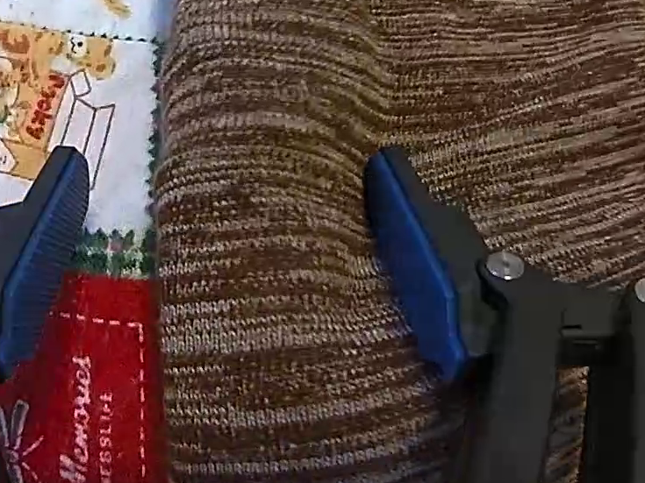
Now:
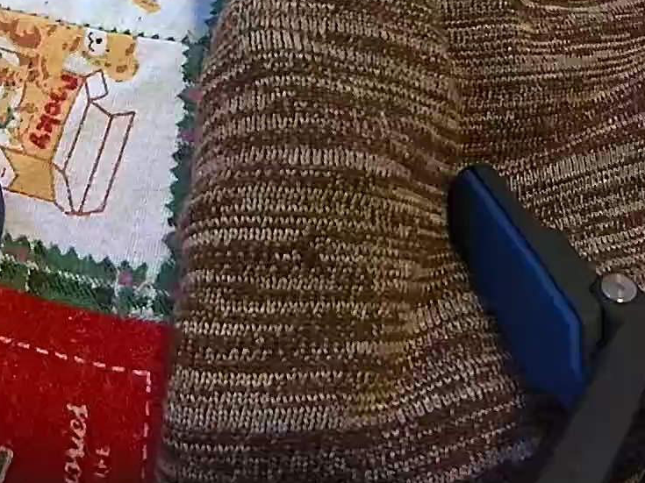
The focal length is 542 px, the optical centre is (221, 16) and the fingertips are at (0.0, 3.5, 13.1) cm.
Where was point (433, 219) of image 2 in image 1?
[355, 180]
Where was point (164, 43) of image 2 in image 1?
[136, 44]
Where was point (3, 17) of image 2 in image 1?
out of view
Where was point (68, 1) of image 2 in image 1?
[50, 11]
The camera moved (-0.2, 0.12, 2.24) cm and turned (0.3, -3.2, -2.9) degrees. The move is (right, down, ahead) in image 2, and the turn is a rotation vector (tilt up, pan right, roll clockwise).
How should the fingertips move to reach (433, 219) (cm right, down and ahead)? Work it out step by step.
In image 1: (355, 180)
Lens distortion: too large to triangulate
Depth ≈ 9.2 cm
Right of the camera ≈ 4.0 cm
Down from the camera ≈ 3.9 cm
Offset = (right, down, depth) - fingertips = (4.0, 3.9, 9.2) - (0.0, 3.5, 13.1) = (4.0, 0.4, -3.9) cm
If I closed now, would that point be between the fingertips? maybe
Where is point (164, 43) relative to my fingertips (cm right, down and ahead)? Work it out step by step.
In image 1: (136, 44)
Lens distortion: small
Corrected for the turn = (136, 44) rotated by (-0.3, 3.2, 2.9) degrees = (165, 43)
Disparity in x = 165 - 164 = 1 px, too small to triangulate
Depth ≈ 13.8 cm
Right of the camera = (x - centre x) × depth / focal length = (164 - 221) × 13.8 / 542 = -1.5 cm
Down from the camera = (y - centre y) × depth / focal length = (43 - 16) × 13.8 / 542 = 0.7 cm
Offset = (right, down, depth) - fingertips = (-1.5, 0.7, 13.8) - (0.0, 3.5, 13.1) = (-1.5, -2.8, 0.7) cm
If I closed now, would that point be between the fingertips? no
